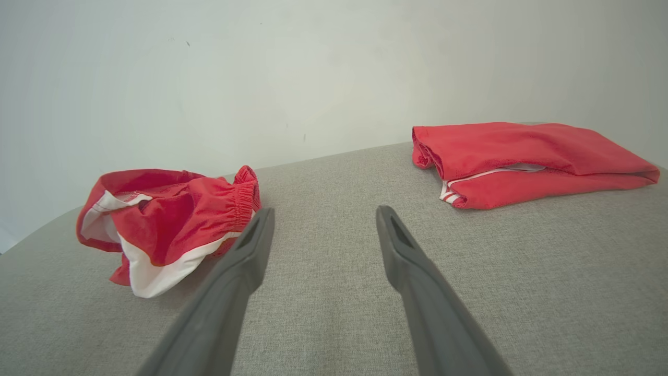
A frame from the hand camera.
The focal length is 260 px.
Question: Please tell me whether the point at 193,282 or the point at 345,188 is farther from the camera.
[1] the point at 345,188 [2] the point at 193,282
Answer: [1]

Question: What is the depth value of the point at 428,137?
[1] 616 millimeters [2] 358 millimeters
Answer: [2]

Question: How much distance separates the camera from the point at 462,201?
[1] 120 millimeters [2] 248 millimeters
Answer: [2]

